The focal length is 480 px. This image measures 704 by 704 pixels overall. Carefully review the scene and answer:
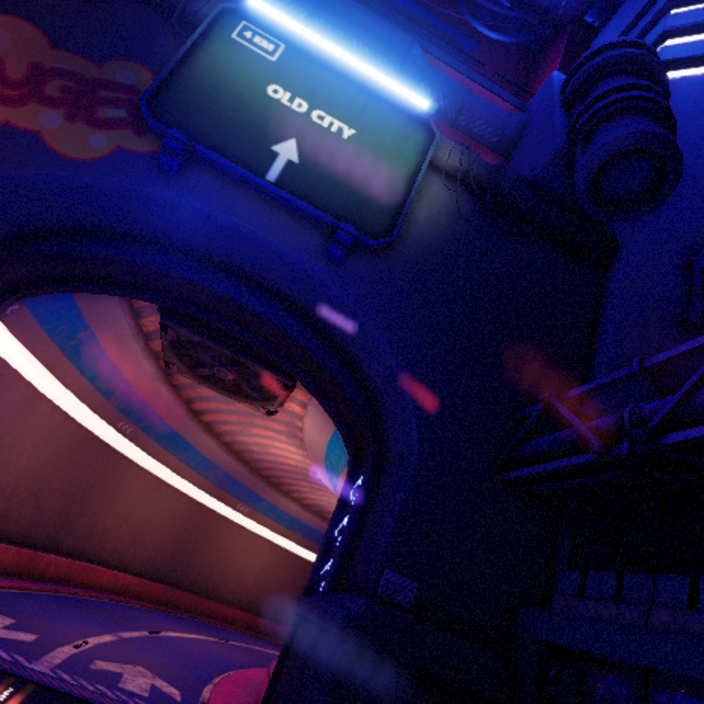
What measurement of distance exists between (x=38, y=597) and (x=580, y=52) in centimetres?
4342

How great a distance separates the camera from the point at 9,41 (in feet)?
43.7

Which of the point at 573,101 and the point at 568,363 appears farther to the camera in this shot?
the point at 573,101

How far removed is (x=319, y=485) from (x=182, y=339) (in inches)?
855

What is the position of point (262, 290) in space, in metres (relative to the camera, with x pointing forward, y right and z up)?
(15.85, -2.96, 1.92)

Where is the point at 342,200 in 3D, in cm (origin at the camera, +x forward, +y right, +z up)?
(1414, -31, 424)

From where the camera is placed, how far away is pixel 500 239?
1652 centimetres

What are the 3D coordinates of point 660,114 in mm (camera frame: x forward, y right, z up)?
(14763, 8816, 6724)

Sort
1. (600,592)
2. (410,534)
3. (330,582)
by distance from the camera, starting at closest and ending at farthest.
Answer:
(600,592), (410,534), (330,582)

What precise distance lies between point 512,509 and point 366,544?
160 inches

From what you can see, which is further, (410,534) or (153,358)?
(153,358)

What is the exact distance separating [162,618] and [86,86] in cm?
2835

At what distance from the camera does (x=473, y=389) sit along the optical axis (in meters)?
14.0

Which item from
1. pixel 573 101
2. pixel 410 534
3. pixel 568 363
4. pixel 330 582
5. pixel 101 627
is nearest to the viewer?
pixel 410 534

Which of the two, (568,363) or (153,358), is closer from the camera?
(568,363)

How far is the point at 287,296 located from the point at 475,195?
7225 mm

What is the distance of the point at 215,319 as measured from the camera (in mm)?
17198

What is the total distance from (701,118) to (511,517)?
17.2 m

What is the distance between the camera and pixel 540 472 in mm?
11624

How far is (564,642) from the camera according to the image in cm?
996

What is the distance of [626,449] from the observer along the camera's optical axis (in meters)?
9.36

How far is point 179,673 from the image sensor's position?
683 inches

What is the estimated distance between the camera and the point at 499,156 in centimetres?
2122
